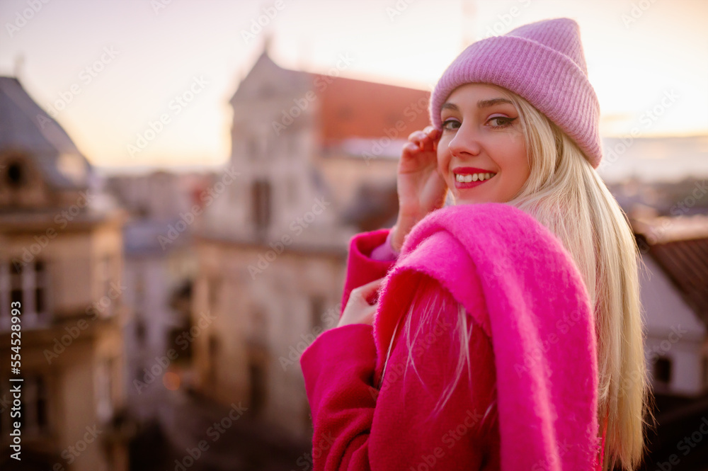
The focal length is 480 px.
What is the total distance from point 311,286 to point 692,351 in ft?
33.7

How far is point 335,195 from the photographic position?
1507cm

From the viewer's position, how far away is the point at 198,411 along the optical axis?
1753cm

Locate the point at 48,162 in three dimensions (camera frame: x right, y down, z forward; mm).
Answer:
(-6203, -1481, 9703)

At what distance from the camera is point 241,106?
54.8ft

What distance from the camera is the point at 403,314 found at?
1.19 meters

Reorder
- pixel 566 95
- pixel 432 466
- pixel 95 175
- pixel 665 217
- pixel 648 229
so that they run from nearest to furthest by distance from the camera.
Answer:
pixel 432 466 → pixel 566 95 → pixel 648 229 → pixel 665 217 → pixel 95 175

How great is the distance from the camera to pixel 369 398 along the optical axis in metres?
1.24

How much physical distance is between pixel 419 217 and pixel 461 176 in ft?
1.26

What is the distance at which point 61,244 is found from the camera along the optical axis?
987 centimetres

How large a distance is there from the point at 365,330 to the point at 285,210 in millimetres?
14558

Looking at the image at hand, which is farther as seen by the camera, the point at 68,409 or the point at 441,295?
the point at 68,409

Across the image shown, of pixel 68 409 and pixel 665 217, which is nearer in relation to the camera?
pixel 665 217

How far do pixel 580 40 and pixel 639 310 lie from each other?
0.89 meters

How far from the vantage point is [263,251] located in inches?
643

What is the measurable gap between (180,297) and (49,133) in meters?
14.2

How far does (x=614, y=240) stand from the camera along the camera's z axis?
134 cm

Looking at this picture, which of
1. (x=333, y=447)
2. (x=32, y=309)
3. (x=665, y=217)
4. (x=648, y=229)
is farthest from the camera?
(x=32, y=309)

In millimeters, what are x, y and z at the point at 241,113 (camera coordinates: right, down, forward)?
(-3962, -4272, 16766)

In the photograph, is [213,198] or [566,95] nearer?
[566,95]

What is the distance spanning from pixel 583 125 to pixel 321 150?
14.0m

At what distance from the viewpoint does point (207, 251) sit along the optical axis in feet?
60.3

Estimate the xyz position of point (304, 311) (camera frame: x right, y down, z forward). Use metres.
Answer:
(-1.51, 2.33, 14.70)
